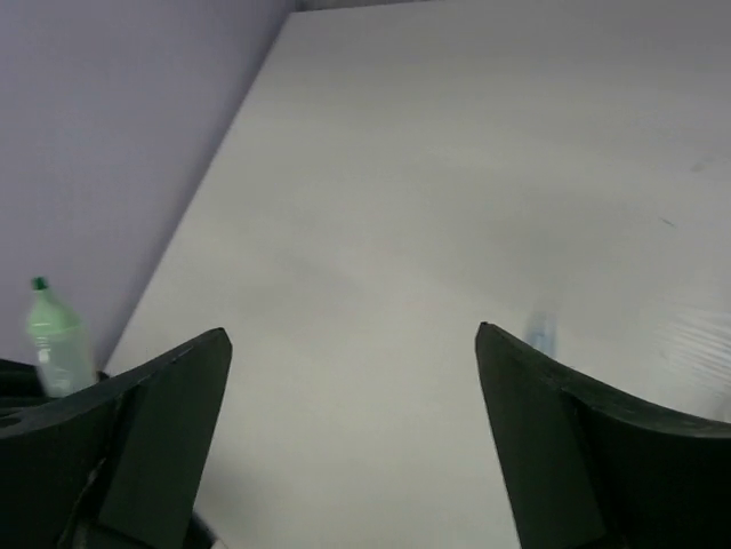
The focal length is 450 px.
From where the camera sits, does the spot at pixel (104, 278) lie nearer than the spot at pixel (629, 72)?
=> no
depth of the spot at pixel (425, 509)
=> It's roughly 379mm from the lens.
Give the 3D distance separating the spot at pixel (323, 422) and the spot at pixel (417, 100).
=> Around 383mm, point to point.
quick q: the spot at pixel (123, 142) under 1000mm from the cam?
=> yes
How far away does the spot at pixel (589, 327) sit from the point where this was shot?
=> Approximately 357mm.
Looking at this photo, what's the depth of the spot at pixel (417, 100)?
=> The depth is 539mm.
